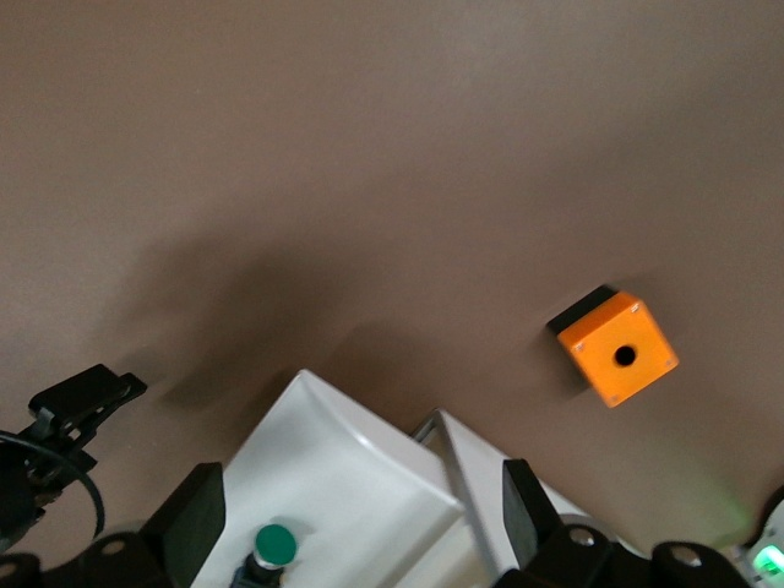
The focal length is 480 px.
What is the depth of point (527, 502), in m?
0.121
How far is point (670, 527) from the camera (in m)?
0.559
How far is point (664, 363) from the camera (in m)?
0.427
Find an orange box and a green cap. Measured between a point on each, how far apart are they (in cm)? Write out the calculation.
Orange box: pixel (608, 331), depth ≈ 41.5 cm
Green cap: pixel (276, 544), depth ≈ 40.8 cm
Gap in the image plane ≈ 34.4 cm
Depth gap = 41.5 - 40.8 = 0.7 cm
Straight-line distance = sqrt(gap in the image plane^2 + depth gap^2) = sqrt(34.4^2 + 0.7^2) = 34.4 cm
